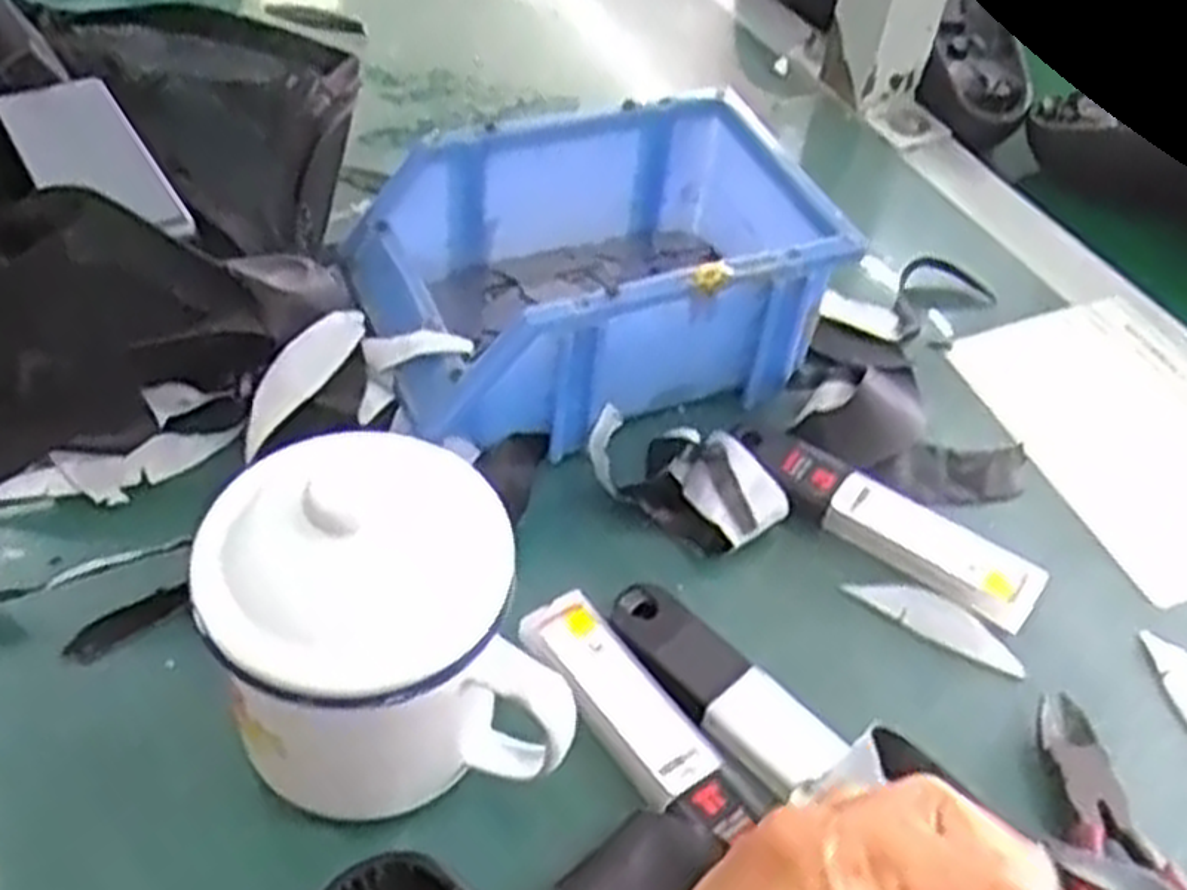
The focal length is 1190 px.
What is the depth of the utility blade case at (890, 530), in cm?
44.7
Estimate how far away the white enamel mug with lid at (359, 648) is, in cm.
33.6
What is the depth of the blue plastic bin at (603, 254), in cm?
47.8
